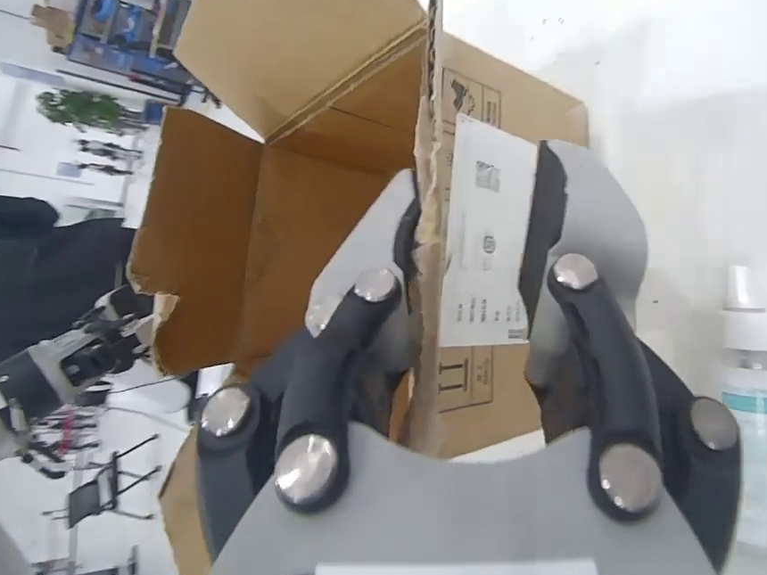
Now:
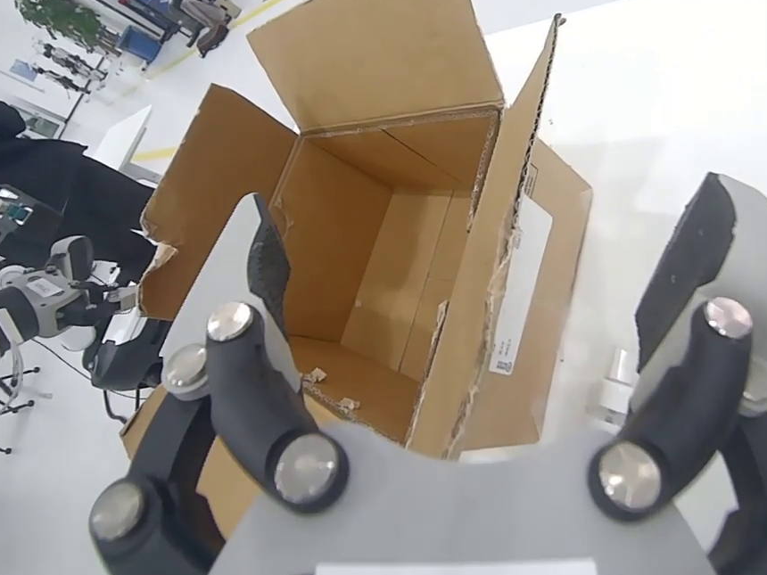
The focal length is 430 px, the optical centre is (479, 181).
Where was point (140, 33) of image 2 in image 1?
[158, 104]
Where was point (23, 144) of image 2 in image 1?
[64, 232]
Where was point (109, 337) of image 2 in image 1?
[202, 391]
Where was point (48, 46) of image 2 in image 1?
[82, 141]
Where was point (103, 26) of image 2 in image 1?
[124, 107]
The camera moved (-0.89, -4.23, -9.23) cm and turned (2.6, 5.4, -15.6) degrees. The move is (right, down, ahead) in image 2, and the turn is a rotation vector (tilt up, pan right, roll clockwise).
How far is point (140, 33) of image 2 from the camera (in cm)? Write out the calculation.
Match in image 1: (158, 104)
Lens distortion: too large to triangulate
Depth ≈ 529.4 cm
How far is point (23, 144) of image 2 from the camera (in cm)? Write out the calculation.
Match in image 1: (64, 232)
Lens distortion: too large to triangulate
Depth ≈ 127.8 cm
